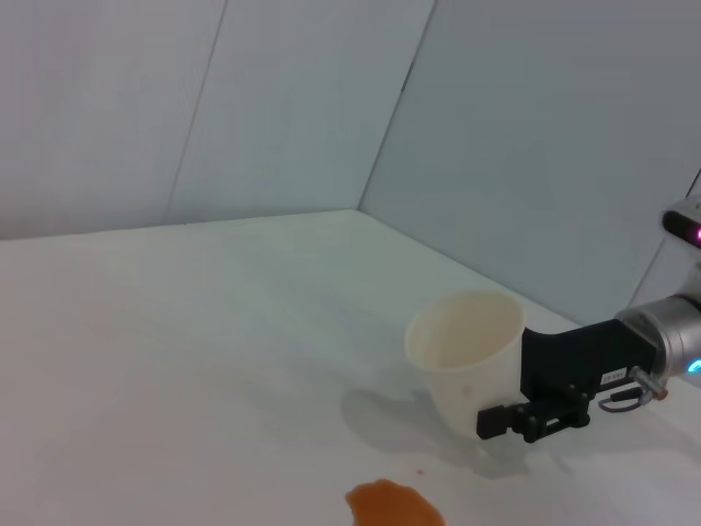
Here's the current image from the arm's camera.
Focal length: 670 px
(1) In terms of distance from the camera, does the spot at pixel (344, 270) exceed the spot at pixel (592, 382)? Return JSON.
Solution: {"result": true}
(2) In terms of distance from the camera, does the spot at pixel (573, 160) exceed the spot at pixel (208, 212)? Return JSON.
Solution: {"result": true}
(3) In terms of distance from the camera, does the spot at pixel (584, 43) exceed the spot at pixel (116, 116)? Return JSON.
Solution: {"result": true}
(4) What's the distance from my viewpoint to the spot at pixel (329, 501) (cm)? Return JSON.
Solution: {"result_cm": 36.4}
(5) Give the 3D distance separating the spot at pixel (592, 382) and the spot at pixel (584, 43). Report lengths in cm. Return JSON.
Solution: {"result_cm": 54.4}
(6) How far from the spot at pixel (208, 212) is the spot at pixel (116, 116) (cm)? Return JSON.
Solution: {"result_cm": 17.5}
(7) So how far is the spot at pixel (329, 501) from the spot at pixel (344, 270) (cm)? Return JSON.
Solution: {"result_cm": 37.7}
